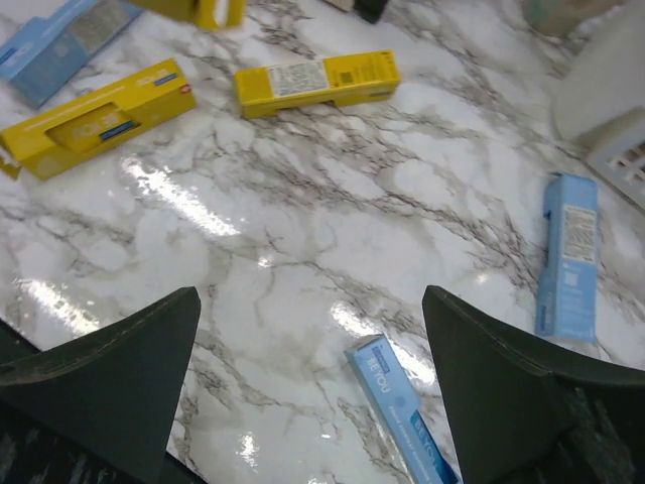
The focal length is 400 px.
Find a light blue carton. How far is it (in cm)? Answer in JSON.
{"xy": [381, 375], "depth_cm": 31.8}
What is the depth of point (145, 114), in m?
0.361
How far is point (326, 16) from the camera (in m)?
0.439
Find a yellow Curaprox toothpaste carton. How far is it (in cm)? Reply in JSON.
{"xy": [75, 131], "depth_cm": 34.6}
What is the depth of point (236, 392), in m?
0.338
